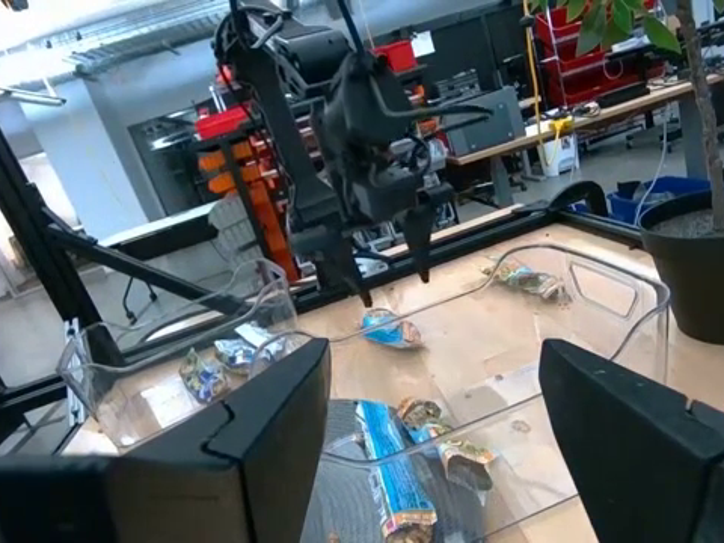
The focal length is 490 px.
Input: Need to know the nearer one: the surface at (486, 308) or the surface at (652, 376).
Output: the surface at (652, 376)
Input: Find the depth of the surface at (340, 501). A rough figure will do.
Output: 13 inches
Input: Tell me how far into the scene the surface at (417, 388) sits, measured from the camera. A rough figure will do.
Output: 18 inches
Input: Hey, which is nearer the camera, the surface at (620, 288) or the surface at (691, 370)?
Output: the surface at (691, 370)
Input: How far apart are the surface at (486, 308) and the surface at (340, 501) in real space, point to point? A rough figure will do.
Output: 12 inches
Input: Checking: how far is the surface at (33, 228) from my camera right now? A rough figure will do.
Output: 27 inches
Input: What's the as-the-crow-flies distance from the surface at (620, 288) to the surface at (417, 388)? A rough figure will do.
Output: 10 inches
